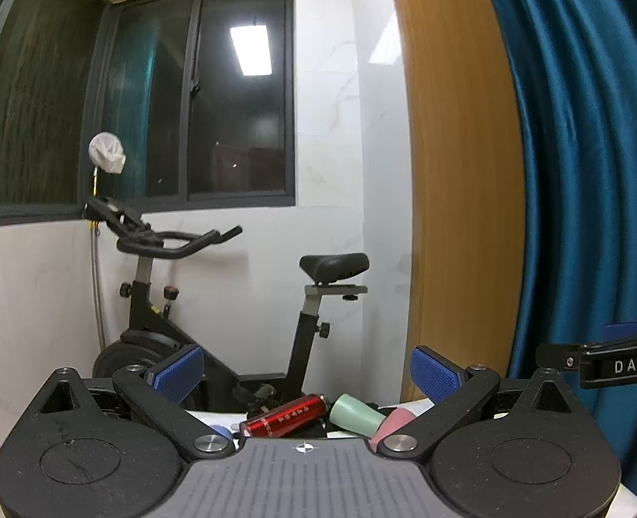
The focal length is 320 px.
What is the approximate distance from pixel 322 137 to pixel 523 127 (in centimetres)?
76.8

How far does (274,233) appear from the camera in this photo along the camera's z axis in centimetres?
126.1

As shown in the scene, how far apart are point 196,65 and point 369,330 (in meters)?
1.398

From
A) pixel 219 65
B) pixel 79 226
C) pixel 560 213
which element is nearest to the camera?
pixel 560 213

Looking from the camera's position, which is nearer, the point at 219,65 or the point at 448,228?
the point at 448,228

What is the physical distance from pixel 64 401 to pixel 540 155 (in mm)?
957

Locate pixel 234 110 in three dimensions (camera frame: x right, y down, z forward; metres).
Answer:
(-0.361, -0.654, 1.266)

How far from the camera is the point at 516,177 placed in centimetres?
68.4

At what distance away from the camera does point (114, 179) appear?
1.256m

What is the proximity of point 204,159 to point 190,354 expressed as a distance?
134.3cm

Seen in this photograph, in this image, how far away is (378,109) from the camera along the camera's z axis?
0.966 meters

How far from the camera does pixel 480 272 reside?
698 mm

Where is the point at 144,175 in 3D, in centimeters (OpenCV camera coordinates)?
(-79.2, -39.0, 127.9)

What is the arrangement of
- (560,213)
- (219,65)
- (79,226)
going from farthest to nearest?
1. (219,65)
2. (79,226)
3. (560,213)

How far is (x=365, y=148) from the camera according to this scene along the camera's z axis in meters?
1.178

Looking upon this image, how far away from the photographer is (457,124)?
64.5 centimetres

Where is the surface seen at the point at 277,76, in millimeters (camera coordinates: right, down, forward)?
(-174, -809, 1249)

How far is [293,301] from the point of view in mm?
1284

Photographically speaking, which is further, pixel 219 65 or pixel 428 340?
pixel 219 65

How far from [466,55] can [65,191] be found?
5.352 ft

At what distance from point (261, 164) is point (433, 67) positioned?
85.2cm

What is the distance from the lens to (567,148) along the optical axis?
58.2 centimetres

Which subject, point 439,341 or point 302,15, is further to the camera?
point 302,15
